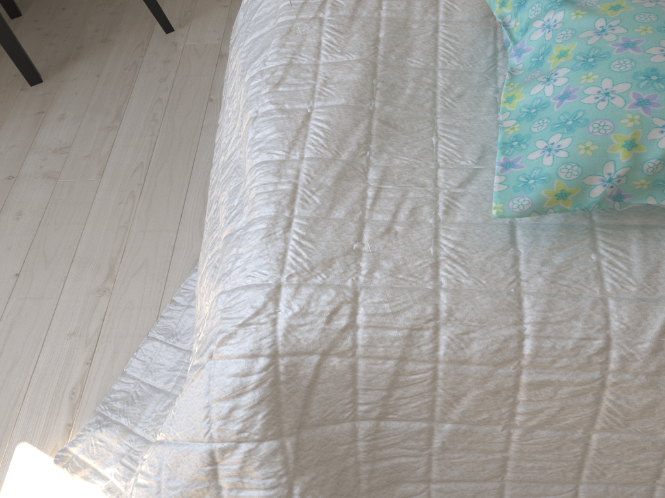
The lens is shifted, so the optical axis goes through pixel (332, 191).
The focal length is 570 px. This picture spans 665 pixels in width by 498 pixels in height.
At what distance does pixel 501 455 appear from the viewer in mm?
617

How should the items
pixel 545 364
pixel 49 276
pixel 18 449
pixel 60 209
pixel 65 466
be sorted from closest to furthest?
pixel 545 364, pixel 65 466, pixel 18 449, pixel 49 276, pixel 60 209

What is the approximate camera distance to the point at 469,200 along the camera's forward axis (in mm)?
645

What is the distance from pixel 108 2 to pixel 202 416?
1606mm

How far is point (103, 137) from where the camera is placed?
4.84 ft

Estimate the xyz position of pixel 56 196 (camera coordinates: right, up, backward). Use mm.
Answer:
(-661, -11, -1371)

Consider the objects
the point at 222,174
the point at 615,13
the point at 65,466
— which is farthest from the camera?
the point at 65,466

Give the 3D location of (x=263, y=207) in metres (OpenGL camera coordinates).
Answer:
(-0.08, -0.02, -0.66)

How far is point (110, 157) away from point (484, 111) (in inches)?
40.4

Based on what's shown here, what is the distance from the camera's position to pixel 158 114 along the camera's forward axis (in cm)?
151

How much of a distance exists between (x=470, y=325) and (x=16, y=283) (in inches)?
41.6

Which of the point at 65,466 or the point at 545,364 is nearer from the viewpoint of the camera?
the point at 545,364

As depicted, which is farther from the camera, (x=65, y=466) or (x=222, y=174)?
(x=65, y=466)

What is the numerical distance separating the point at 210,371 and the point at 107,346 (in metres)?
0.61

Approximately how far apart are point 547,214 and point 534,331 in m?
0.13

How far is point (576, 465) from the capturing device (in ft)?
2.02

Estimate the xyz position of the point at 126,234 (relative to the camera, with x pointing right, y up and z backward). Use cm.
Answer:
(-46, -10, -128)

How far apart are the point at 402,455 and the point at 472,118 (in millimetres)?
408

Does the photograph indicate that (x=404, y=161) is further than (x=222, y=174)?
No

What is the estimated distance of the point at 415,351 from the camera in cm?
57

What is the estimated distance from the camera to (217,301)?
2.14 ft

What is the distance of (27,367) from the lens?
112 centimetres

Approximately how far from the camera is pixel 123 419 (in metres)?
1.01
